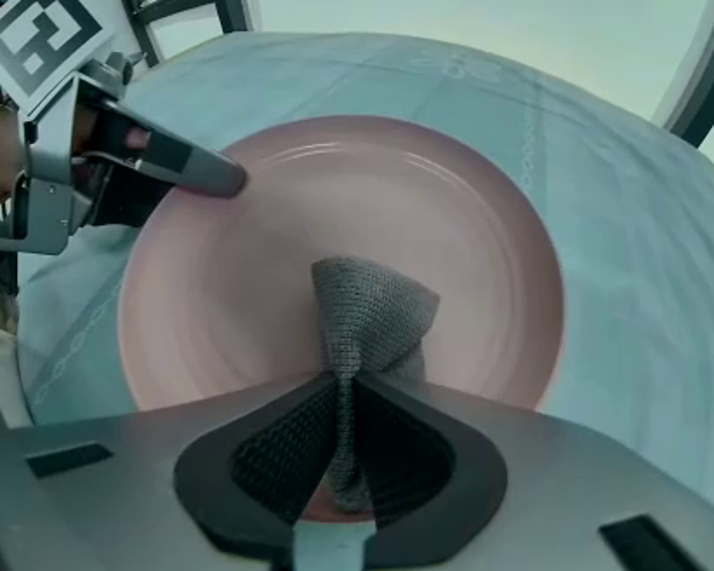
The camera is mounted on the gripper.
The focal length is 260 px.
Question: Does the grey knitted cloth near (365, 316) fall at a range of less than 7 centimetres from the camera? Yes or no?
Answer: no

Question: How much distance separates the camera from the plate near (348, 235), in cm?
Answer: 18 centimetres

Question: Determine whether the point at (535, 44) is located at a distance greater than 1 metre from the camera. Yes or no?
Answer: no

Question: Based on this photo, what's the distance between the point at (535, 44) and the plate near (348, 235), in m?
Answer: 0.87 metres

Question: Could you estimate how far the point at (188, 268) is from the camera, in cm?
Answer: 16 centimetres

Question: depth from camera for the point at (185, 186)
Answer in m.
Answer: 0.15 metres

